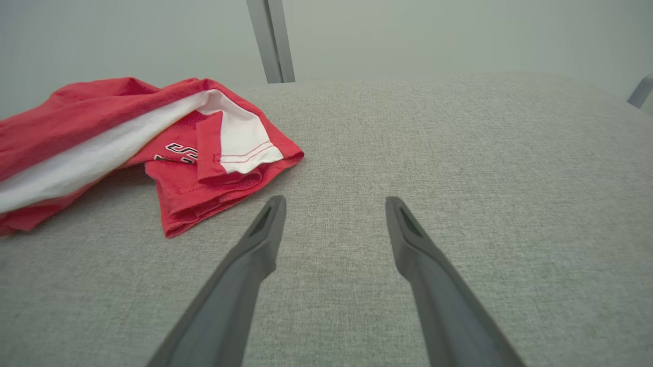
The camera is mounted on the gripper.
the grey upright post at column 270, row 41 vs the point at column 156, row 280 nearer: The point at column 156, row 280.
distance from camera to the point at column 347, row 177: 19.4 cm.
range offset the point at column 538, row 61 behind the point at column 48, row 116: 40.9 cm.
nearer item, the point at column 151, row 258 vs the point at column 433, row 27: The point at column 151, row 258.
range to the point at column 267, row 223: 9.0 cm.
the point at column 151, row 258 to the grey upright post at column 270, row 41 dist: 57.5 cm.
